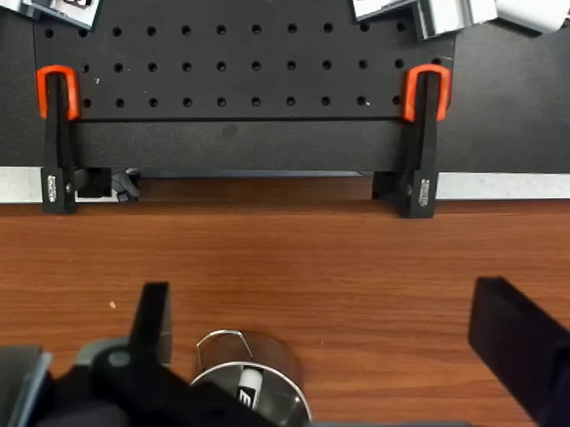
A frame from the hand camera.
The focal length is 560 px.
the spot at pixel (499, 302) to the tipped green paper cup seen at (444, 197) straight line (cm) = Can't see any tipped green paper cup.
the cup camera depth (cm) = 41
